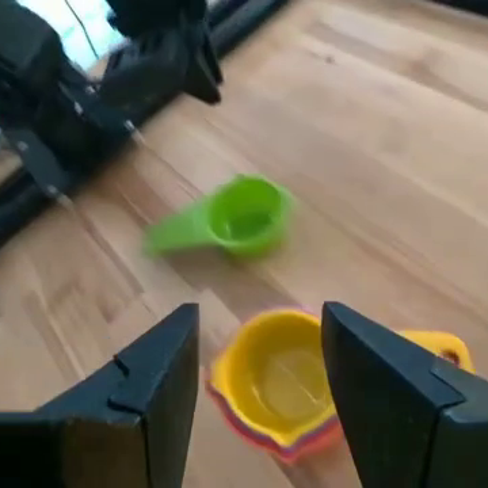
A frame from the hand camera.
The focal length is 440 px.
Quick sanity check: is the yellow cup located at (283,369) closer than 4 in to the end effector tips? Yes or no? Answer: No.
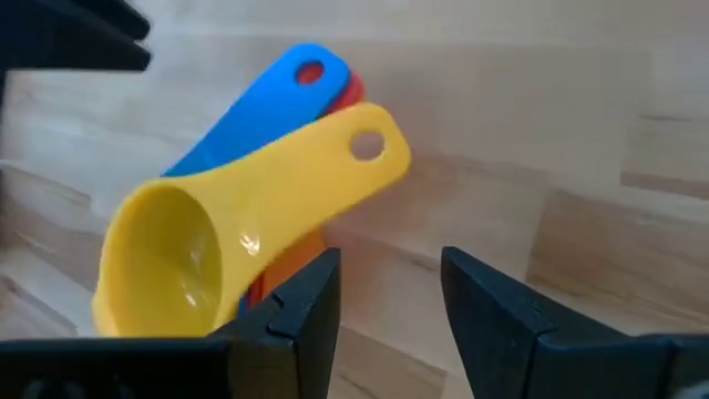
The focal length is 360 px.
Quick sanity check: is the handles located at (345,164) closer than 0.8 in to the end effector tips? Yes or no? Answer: No.
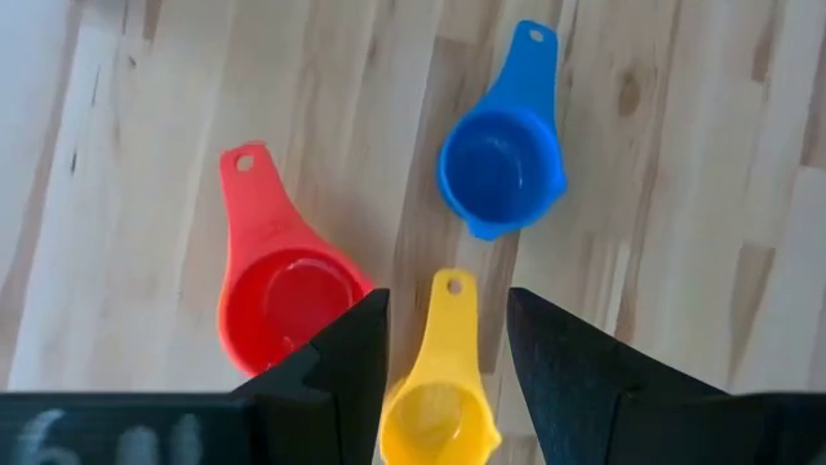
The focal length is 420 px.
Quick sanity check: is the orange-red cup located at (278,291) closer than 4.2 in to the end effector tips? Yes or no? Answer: No.
